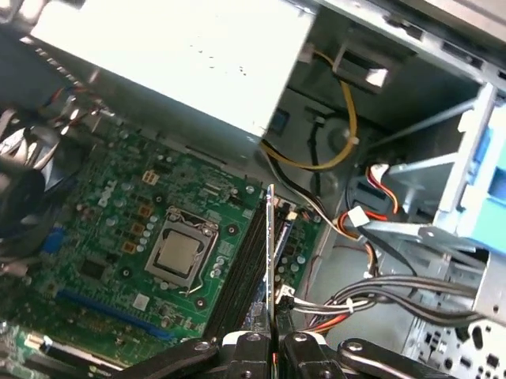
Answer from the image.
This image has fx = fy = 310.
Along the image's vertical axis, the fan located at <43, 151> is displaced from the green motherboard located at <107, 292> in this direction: up.
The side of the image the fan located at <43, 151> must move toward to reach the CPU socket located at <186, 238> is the right.
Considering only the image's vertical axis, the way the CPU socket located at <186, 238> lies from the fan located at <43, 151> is down.
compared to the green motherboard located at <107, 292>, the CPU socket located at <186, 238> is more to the right in this shot.
